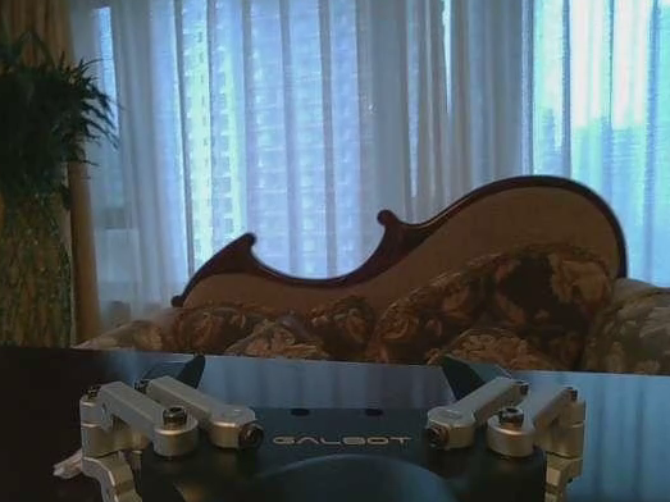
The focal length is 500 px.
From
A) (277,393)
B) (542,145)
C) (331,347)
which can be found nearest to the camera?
(277,393)

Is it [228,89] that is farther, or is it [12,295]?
[228,89]

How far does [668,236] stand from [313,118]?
5.614 feet

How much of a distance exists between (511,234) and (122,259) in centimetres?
209.4

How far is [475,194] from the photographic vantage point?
184.2cm

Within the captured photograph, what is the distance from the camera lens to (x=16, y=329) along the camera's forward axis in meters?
1.980

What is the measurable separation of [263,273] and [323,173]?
76.0cm

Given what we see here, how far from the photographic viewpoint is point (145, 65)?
265.0 cm

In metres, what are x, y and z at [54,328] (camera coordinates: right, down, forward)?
(-1.192, 0.330, 2.047)

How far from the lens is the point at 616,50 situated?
7.535ft

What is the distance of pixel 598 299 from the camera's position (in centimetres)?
151.2

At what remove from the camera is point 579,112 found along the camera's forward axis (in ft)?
7.684

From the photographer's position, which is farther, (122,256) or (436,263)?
(122,256)

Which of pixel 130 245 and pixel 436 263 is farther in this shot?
pixel 130 245

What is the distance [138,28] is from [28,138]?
41.52 inches

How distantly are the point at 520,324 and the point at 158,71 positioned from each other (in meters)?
2.215

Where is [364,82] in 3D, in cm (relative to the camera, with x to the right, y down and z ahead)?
(14.2, -82.6, 246.7)

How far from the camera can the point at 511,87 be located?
2392 mm

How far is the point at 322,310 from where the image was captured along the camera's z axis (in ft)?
5.834

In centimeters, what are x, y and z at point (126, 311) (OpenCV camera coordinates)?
(-120.2, 35.1, 281.0)

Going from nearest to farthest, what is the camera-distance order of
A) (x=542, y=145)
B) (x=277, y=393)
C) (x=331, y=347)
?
(x=277, y=393) → (x=331, y=347) → (x=542, y=145)

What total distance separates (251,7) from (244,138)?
66.5 centimetres

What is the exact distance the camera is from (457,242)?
1815 millimetres
